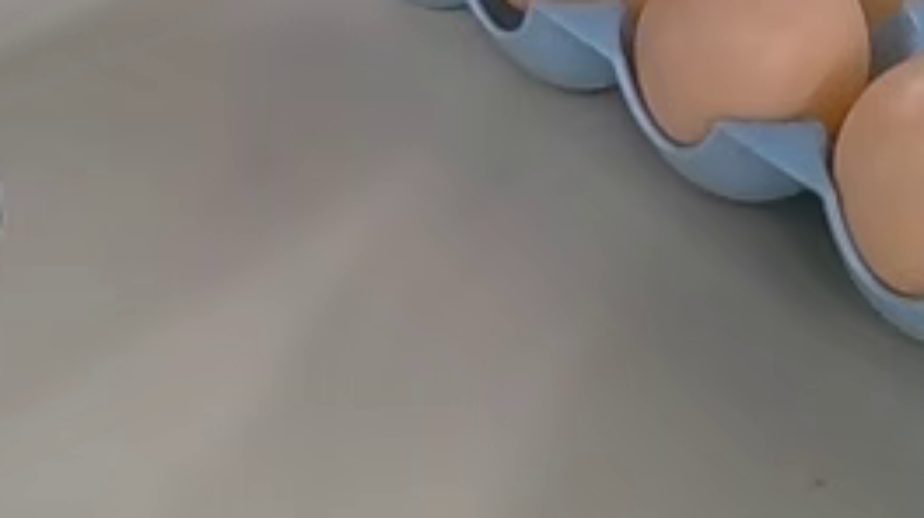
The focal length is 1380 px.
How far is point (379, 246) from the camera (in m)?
0.27
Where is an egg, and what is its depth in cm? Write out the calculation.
Pixel: (754, 29)
Edges: (636, 48), (866, 24)
Span in pixels = sqrt((866 - 636)^2 + (48 - 24)^2) = 231 px
Actual span ≈ 4.0 cm
Depth = focal length * actual span / span in pixels = 1380 * 4.0 / 231 = 23.9 cm
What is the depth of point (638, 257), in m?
0.26
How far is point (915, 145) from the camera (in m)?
0.22
